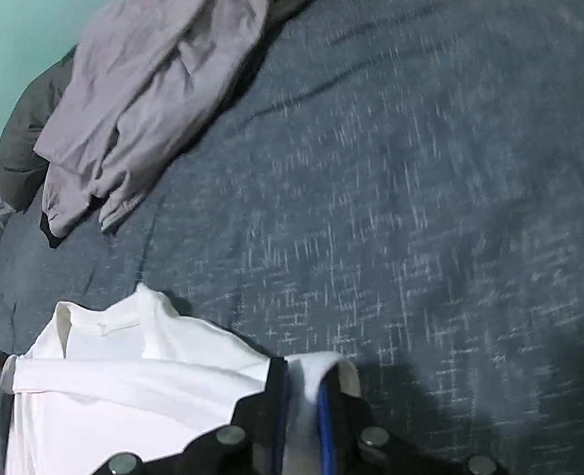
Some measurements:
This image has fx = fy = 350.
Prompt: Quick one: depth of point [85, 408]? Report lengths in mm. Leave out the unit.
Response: 221

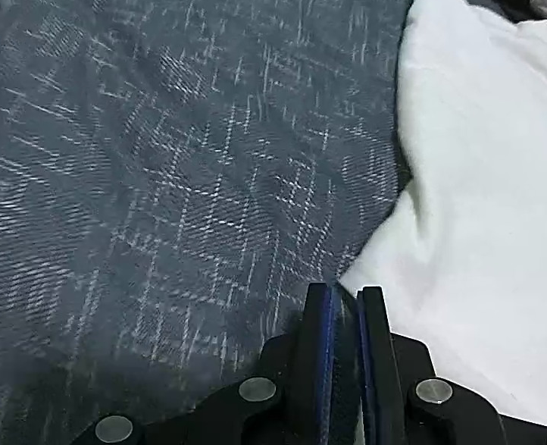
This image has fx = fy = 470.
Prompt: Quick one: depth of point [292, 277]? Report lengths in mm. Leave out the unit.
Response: 141

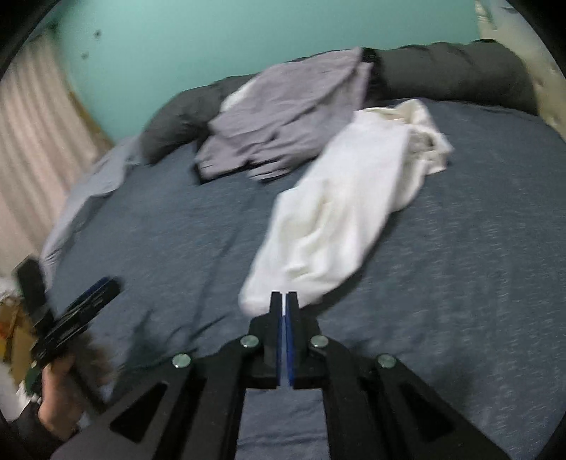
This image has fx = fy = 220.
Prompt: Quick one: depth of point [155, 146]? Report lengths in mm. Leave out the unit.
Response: 809

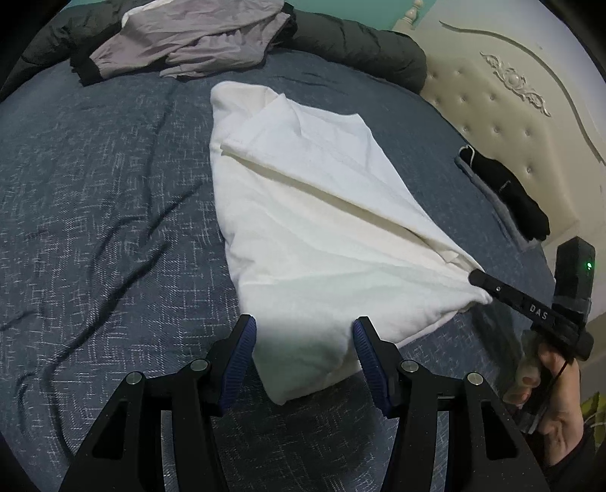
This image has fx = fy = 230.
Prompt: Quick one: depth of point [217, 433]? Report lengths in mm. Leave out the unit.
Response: 100

